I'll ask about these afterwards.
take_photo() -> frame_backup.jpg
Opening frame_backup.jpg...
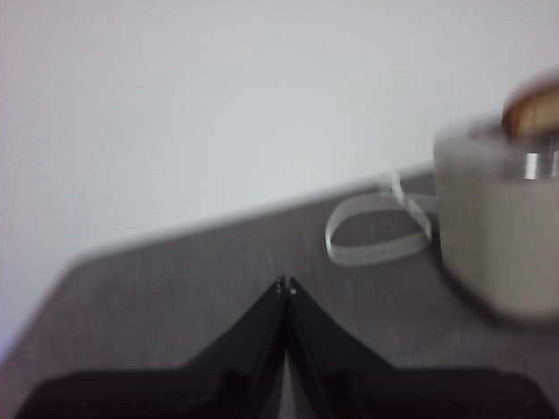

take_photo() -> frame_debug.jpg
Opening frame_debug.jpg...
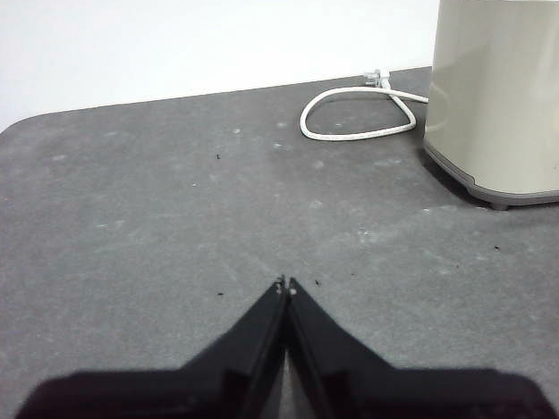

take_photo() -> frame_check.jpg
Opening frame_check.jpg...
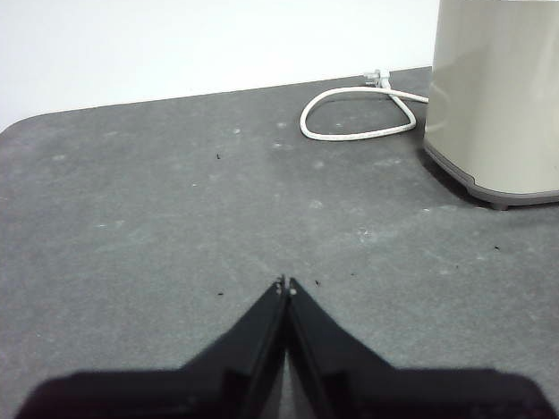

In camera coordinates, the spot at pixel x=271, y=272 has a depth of 318 mm.
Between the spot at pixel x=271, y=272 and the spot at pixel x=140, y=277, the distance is 105 mm.
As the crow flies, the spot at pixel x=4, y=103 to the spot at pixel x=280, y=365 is 743 mm.
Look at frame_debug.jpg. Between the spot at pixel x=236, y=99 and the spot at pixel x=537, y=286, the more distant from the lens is the spot at pixel x=236, y=99.
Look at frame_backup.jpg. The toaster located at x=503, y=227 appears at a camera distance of 346 mm.
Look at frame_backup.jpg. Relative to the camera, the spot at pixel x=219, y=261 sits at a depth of 644 mm.
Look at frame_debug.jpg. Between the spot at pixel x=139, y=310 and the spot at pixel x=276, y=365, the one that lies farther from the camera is the spot at pixel x=139, y=310.
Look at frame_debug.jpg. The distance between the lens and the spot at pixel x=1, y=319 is 302 mm.
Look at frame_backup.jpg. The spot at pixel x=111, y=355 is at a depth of 496 mm.
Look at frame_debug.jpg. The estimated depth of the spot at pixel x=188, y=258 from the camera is 341 mm.
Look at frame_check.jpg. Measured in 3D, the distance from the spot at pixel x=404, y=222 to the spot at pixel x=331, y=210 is 67 mm.
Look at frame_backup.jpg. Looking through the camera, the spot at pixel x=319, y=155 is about 788 mm away.
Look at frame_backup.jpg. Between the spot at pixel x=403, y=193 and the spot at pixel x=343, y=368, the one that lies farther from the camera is the spot at pixel x=403, y=193.
